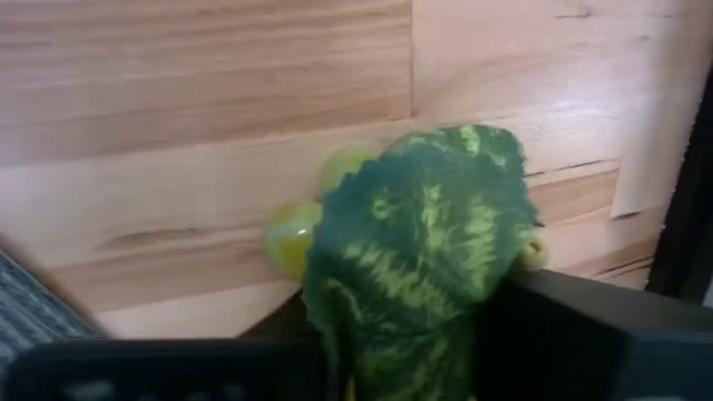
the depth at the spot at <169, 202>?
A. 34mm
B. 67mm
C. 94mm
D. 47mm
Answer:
C
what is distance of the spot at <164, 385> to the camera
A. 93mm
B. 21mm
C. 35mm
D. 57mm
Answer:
C
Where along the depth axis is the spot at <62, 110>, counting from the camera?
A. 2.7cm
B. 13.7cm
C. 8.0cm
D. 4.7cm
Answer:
C
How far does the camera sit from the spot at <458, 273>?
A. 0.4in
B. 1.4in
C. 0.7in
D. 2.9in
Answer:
D
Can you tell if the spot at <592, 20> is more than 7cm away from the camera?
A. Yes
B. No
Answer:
A
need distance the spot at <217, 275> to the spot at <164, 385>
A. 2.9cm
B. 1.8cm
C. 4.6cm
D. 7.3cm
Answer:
D
